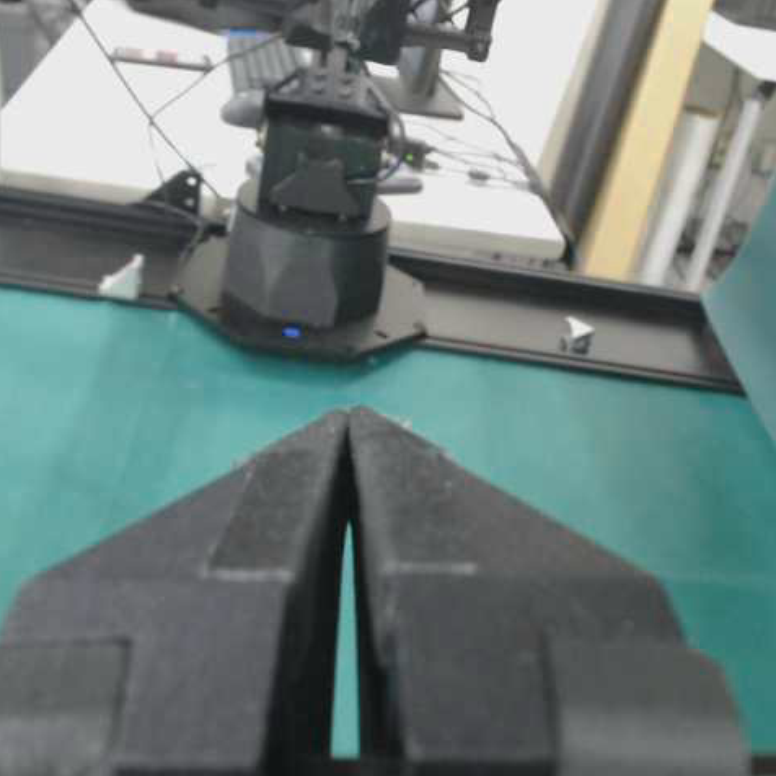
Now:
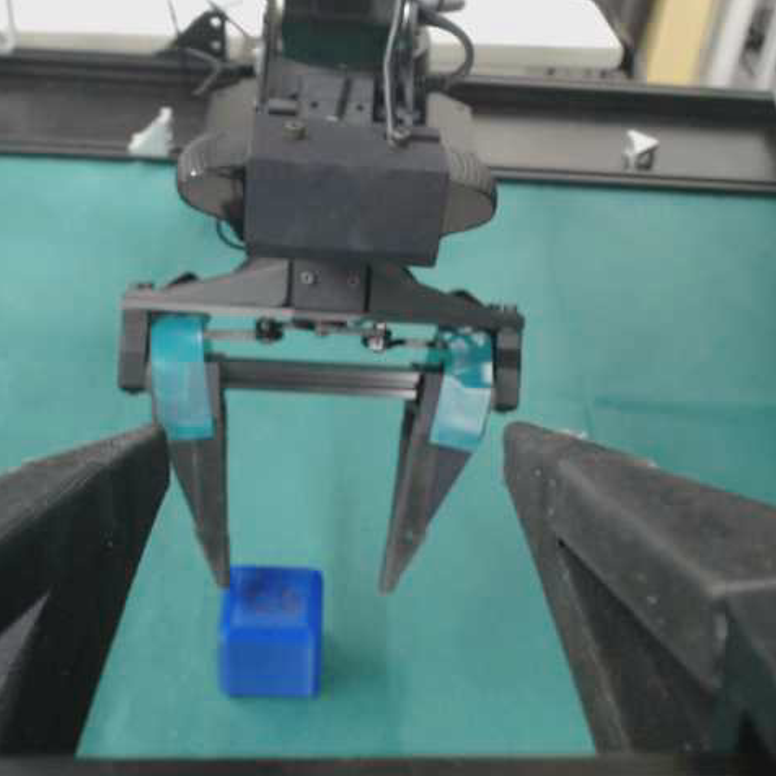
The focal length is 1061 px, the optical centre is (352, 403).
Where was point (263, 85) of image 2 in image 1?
[235, 242]
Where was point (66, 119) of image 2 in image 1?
[39, 256]
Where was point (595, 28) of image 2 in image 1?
[542, 221]
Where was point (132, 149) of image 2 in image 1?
[103, 289]
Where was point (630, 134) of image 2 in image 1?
[568, 320]
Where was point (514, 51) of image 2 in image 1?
[465, 235]
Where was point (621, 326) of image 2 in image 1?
[551, 496]
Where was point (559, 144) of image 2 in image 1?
[503, 323]
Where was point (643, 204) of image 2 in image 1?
[576, 385]
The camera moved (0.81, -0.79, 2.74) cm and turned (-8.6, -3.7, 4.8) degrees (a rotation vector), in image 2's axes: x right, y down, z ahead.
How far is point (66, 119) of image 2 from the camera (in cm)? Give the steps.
Match in image 1: (39, 256)
Lens distortion: small
With the camera's turn undone = (39, 256) rotated by (8.6, 3.7, -4.8) degrees = (86, 118)
Shift in x = 86 - 66 = 20 px
Pixels from centre = 86 - 352 = -266 px
Depth = (focal length * move right - pixels from centre * move ahead) / shift = (1061 * 0.81 - (-266) * 2.74) / 20 = (859.41 - (-728.84)) / 20 = 1588.25 / 20 = 79.4 cm
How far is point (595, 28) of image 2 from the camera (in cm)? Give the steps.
Match in image 1: (542, 221)
Lens distortion: small
With the camera's turn undone = (542, 221) rotated by (8.6, 3.7, -4.8) degrees = (599, 28)
Shift in x = 599 - 595 = 4 px, too small to triangulate
Depth by eye: about 103.4 cm
